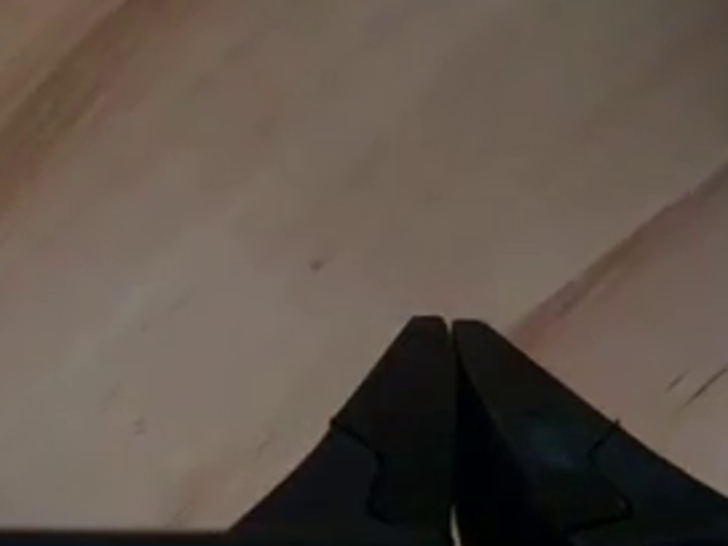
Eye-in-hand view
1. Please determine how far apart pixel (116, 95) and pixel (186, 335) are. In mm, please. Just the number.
41
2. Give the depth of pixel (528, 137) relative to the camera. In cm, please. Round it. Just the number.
14
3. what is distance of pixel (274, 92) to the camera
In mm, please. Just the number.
132
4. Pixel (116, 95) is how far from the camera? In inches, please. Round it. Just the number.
5
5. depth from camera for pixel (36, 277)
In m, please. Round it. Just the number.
0.14
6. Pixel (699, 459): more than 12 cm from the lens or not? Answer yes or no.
yes
